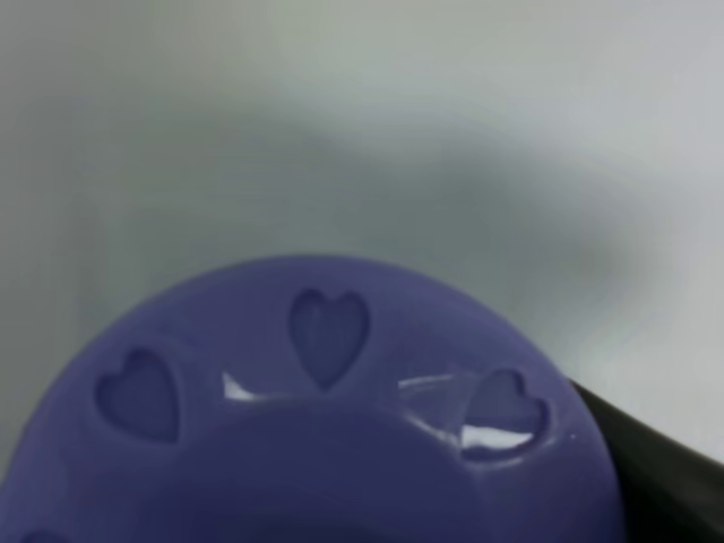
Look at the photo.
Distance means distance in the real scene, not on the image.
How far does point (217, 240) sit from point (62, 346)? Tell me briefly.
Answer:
Point (62, 346) and point (217, 240) are 4.4cm apart.
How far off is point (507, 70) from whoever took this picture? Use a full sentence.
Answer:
From where the picture was taken, point (507, 70) is about 16.3cm away.
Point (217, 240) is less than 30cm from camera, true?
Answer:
Yes.
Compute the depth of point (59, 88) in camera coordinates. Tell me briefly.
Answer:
The range from the camera to point (59, 88) is 16.5cm.
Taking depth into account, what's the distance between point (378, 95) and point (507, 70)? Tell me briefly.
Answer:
Measured in 3D, the distance from point (378, 95) to point (507, 70) is 3.1cm.
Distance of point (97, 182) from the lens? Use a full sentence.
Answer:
From where the picture was taken, point (97, 182) is about 16.5cm away.
